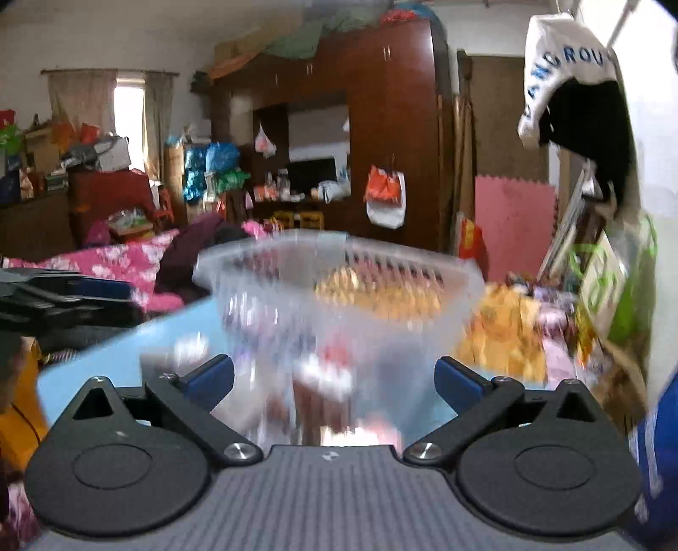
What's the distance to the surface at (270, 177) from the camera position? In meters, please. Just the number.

3.304

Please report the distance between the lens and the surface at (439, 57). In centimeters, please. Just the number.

200.6

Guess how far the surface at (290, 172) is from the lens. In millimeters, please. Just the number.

3248

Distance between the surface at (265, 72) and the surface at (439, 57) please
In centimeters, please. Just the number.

177.9

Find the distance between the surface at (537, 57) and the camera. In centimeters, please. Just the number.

74.7

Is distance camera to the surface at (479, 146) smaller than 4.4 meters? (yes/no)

Yes.

